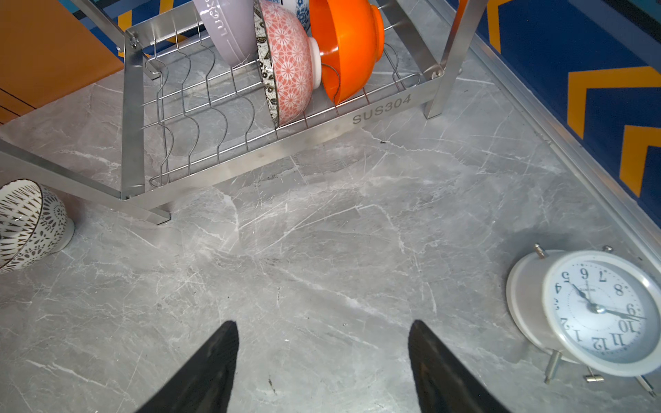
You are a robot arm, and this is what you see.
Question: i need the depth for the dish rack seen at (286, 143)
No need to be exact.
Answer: About 245 mm

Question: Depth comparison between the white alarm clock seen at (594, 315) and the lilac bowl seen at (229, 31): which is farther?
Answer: The lilac bowl

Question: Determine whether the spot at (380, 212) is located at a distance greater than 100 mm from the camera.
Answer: Yep

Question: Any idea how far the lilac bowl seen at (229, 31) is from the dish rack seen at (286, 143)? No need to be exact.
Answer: About 153 mm

